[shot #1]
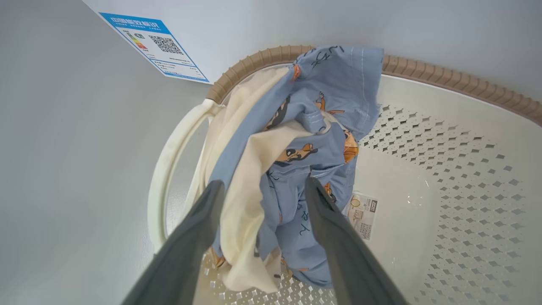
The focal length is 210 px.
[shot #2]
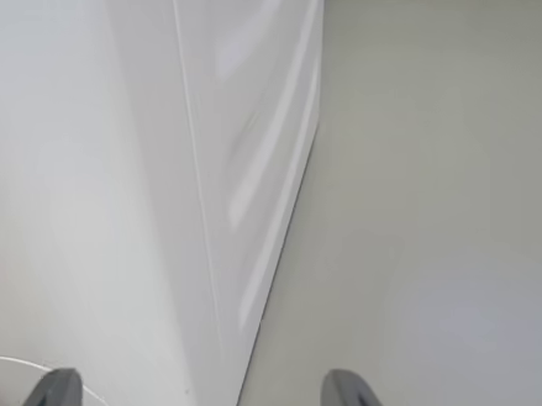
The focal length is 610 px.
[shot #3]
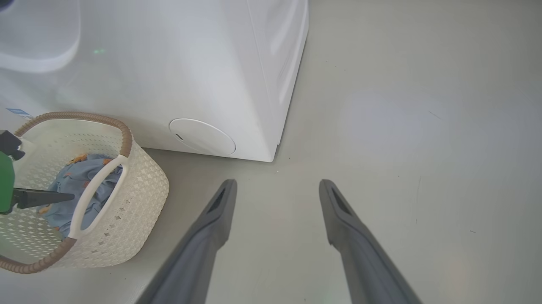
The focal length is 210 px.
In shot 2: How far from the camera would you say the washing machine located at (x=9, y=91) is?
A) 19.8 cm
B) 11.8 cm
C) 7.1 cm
A
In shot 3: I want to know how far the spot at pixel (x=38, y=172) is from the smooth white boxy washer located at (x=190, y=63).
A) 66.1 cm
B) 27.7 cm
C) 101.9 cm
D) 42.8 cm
D
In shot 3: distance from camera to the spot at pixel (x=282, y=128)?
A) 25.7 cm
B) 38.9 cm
B
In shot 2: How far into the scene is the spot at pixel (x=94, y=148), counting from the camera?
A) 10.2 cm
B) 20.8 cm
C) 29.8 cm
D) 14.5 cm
B
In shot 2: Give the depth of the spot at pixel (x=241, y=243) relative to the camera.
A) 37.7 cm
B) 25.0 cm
A
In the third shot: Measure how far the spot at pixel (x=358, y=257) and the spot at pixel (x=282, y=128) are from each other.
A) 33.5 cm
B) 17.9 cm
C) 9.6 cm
A
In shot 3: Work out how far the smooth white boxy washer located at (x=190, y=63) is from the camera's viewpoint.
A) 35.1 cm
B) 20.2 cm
B
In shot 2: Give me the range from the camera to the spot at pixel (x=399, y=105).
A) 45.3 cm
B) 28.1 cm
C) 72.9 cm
C
